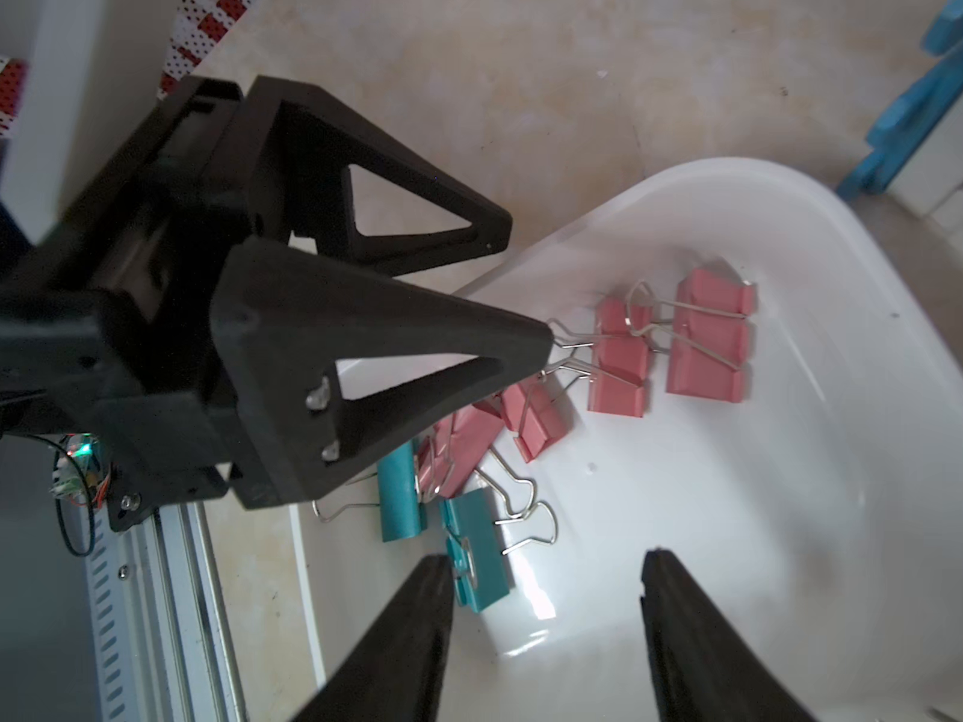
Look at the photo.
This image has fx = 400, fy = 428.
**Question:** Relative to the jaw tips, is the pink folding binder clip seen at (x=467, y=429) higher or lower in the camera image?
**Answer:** higher

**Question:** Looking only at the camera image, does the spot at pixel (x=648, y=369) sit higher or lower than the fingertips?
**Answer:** higher

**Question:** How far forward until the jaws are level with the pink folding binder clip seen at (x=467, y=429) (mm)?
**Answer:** 106

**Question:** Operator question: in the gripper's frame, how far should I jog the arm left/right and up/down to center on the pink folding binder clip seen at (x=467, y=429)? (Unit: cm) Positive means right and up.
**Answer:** [-3.9, -3.5]

